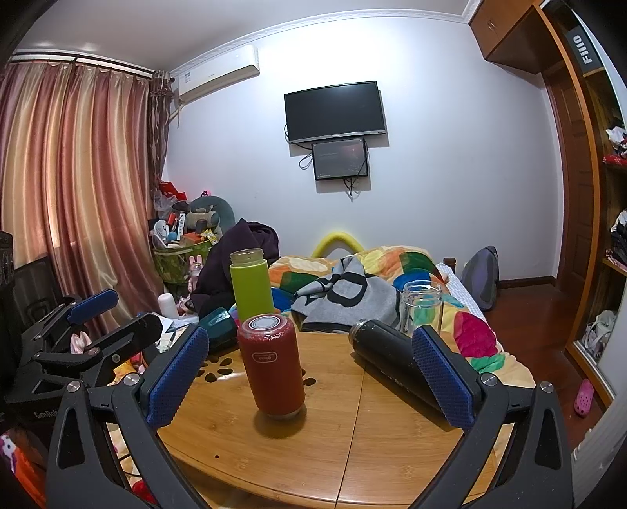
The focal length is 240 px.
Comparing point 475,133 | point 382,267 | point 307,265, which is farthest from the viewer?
point 475,133

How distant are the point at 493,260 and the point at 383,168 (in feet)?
3.528

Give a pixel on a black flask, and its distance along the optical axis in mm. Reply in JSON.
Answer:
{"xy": [395, 358], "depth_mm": 273}

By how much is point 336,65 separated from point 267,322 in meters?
2.048

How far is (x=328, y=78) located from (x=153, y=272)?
2.155 metres

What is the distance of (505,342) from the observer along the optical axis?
1.050 meters

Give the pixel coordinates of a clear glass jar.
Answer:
[423, 309]

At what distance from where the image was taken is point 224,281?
3.573ft

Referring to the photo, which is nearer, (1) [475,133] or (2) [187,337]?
(2) [187,337]

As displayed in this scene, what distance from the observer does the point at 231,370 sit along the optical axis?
0.354 metres

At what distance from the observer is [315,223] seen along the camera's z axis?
1.906 m

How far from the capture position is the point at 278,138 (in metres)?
1.768

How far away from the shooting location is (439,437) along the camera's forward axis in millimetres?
181

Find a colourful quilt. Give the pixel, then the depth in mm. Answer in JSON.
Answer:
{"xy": [391, 274], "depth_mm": 944}

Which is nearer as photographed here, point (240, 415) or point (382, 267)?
point (240, 415)

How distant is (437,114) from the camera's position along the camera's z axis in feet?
4.611

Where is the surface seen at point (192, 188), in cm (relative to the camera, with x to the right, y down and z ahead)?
(-110.8, -69.1, 207.1)

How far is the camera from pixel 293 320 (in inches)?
27.35

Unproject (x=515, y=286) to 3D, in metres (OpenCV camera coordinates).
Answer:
(1.889, 0.240, 1.596)

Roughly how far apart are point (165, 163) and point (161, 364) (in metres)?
2.664
